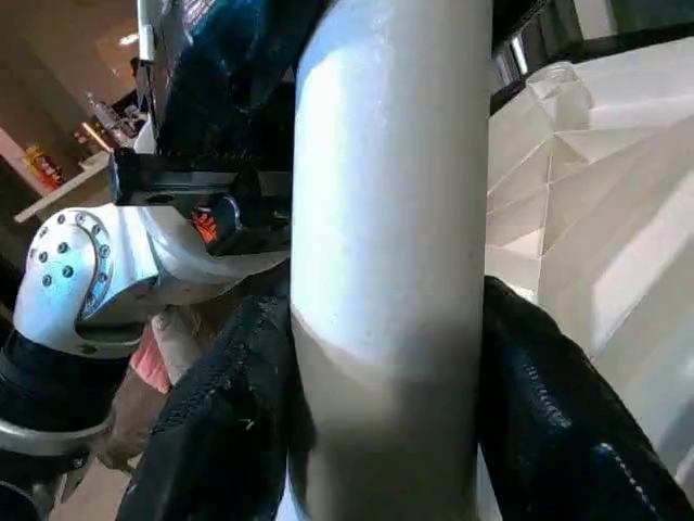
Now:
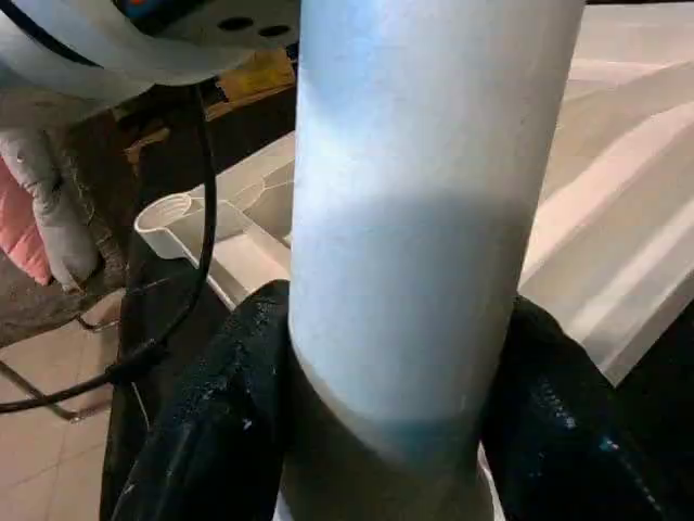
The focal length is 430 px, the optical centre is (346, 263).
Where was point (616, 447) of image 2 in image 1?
on the gripper
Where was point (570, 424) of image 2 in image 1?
on the gripper
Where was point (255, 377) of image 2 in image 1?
on the gripper
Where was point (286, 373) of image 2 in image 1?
on the gripper
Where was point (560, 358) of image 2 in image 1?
on the gripper
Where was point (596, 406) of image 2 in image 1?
on the gripper
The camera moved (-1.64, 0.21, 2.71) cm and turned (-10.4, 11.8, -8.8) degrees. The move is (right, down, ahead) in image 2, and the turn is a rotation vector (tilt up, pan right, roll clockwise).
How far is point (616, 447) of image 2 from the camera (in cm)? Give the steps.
In image 1: it moves with the camera, so can't triangulate
Estimated depth ~ 5.9 cm
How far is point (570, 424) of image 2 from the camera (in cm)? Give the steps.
In image 1: it moves with the camera, so can't triangulate
Estimated depth ~ 6.3 cm
